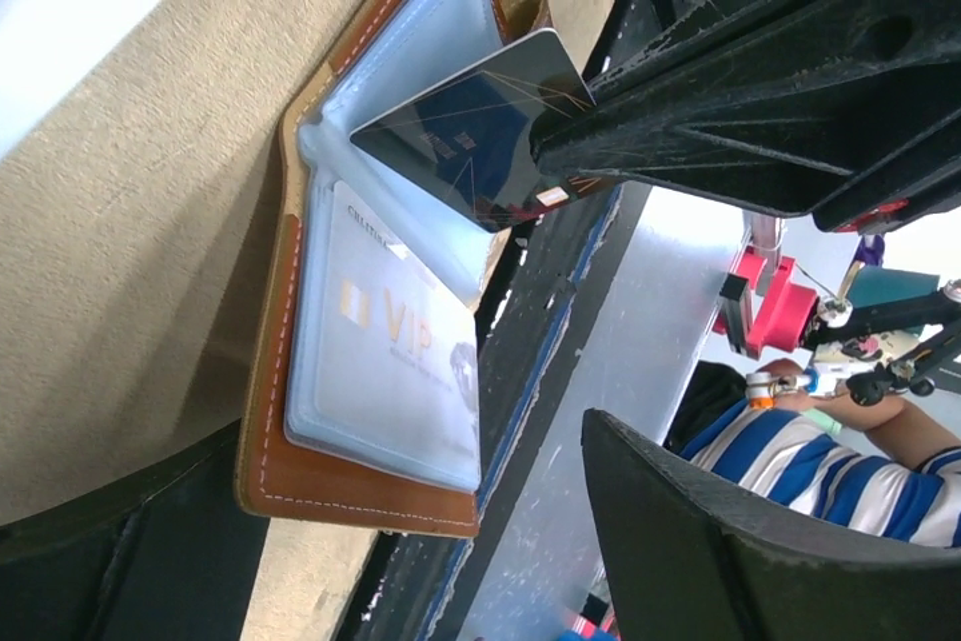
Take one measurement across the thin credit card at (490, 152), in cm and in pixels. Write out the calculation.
Real span ≈ 5.2 cm
Opposite edges: (424, 189), (590, 99)
Apparent span = √((590 - 424)² + (189 - 99)²) = 189 px
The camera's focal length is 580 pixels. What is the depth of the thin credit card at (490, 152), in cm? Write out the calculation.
Distance = focal length × real span / apparent span = 580 × 5.2 / 189 = 16.0 cm
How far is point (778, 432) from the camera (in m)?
1.01
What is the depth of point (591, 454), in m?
0.13
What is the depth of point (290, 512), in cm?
10.6
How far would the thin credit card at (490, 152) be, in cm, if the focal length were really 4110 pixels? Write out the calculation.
Distance = focal length × real span / apparent span = 4110 × 5.2 / 189 = 113.1 cm
